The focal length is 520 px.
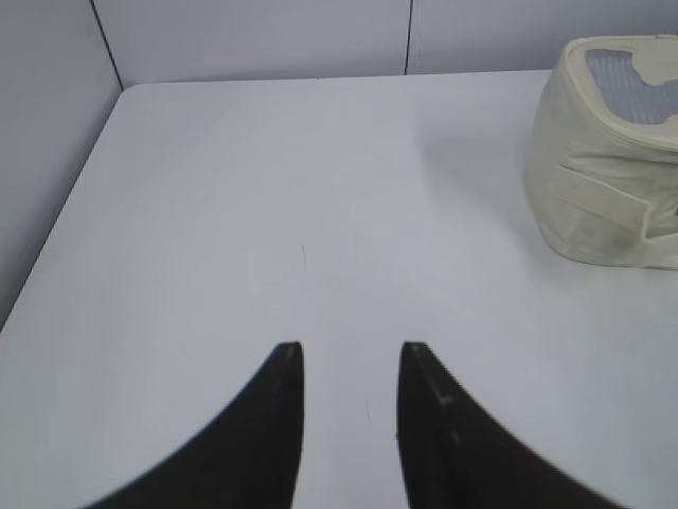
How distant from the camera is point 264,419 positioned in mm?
84

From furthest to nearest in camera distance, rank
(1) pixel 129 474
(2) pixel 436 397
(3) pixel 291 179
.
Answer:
(3) pixel 291 179 → (1) pixel 129 474 → (2) pixel 436 397

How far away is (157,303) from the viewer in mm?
436

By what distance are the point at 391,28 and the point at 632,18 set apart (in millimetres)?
337

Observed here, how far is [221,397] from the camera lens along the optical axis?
37.7 cm

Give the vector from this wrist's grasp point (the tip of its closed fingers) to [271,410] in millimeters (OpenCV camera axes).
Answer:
(-14, -7, -34)

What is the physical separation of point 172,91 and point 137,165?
0.16 m

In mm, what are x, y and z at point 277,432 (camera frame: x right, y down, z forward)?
(-10, 31, 83)

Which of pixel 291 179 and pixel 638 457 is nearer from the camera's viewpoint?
pixel 638 457

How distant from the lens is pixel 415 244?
0.48 metres

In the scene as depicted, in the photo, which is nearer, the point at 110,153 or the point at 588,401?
the point at 588,401

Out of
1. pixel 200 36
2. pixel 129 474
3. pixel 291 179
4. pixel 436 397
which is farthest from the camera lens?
pixel 200 36

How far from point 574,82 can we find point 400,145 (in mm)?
218

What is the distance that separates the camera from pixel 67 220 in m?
0.51

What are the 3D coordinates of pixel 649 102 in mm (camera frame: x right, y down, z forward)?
(228, -99, 386)

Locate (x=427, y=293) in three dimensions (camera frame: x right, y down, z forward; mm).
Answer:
(75, 47, 441)

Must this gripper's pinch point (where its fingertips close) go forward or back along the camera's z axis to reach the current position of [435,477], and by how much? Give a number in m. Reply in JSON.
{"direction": "back", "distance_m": 0.039}

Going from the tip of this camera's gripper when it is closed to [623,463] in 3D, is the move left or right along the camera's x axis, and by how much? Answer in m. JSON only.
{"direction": "right", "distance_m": 0.182}

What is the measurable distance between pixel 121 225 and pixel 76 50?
259 millimetres

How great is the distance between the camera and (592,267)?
45.7cm

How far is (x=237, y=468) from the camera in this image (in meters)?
0.07

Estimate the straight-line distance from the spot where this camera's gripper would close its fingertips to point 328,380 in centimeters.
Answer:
27.4

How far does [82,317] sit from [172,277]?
0.08 meters

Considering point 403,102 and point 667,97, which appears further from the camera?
point 403,102

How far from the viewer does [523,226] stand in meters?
0.50

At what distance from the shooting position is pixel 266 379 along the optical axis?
9.8cm

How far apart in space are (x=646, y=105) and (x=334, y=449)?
1.081ft
